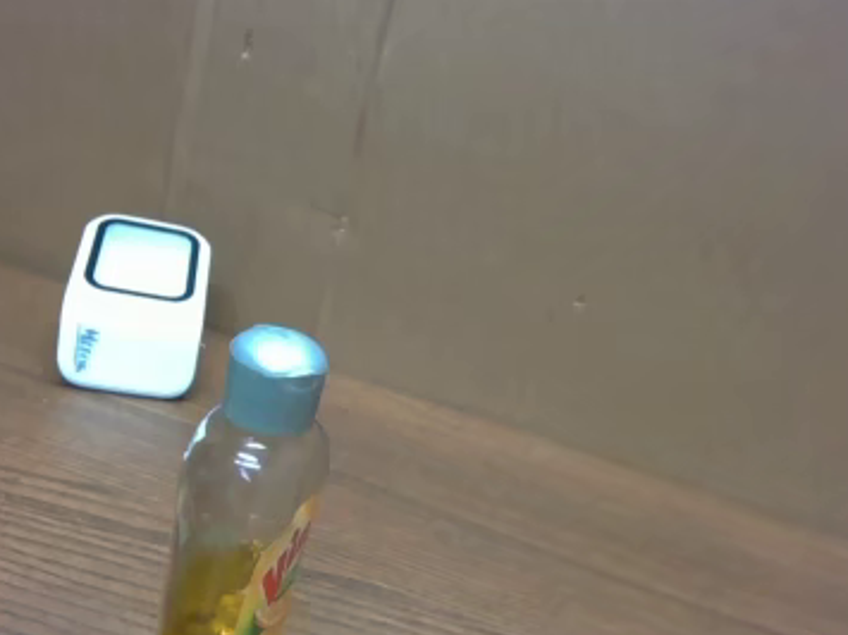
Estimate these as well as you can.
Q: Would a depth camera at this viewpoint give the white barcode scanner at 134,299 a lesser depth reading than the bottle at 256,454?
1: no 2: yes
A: 1: no
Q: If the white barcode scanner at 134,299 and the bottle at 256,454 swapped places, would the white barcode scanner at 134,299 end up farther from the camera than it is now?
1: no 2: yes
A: 1: no
